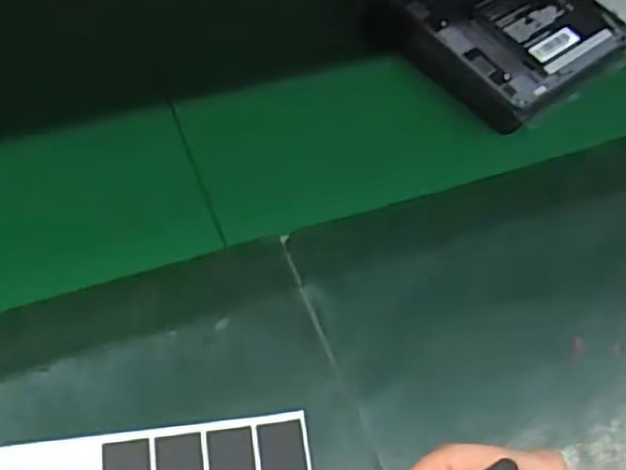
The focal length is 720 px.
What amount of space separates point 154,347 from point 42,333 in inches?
2.37

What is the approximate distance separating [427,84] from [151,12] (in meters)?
0.264

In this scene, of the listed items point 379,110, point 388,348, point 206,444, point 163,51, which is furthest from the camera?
point 163,51

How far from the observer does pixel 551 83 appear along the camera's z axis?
508mm

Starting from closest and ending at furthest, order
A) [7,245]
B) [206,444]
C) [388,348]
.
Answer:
[206,444], [388,348], [7,245]

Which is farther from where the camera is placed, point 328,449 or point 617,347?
point 617,347

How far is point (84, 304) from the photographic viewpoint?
39.6 centimetres

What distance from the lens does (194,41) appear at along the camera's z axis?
64.0 centimetres

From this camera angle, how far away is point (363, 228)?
17.53 inches

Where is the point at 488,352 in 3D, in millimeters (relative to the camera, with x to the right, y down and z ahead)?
(104, 70, 425)

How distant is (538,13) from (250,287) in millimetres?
310

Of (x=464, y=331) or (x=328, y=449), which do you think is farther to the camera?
(x=464, y=331)

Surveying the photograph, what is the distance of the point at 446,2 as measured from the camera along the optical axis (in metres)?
0.541

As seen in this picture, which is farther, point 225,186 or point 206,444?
point 225,186

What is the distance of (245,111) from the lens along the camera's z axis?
512 millimetres

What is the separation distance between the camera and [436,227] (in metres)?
0.449

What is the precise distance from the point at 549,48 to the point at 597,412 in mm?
265

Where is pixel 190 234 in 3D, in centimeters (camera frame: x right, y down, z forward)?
(-8.0, 0.0, 46.6)

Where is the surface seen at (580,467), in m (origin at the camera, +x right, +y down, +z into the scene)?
(0.148, 0.129, 0.396)

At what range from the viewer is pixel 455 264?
444mm

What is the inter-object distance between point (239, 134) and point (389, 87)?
0.122 m

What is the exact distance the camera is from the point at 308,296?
425mm

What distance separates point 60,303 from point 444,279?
0.225 meters
